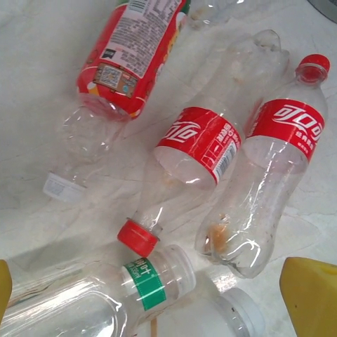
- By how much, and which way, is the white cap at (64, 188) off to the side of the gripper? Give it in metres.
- left 0.060 m
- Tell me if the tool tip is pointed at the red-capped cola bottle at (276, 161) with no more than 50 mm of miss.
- no
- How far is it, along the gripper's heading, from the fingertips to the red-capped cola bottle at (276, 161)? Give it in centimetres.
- 15.1 cm
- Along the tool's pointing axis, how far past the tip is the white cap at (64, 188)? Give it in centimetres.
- 11.5 cm
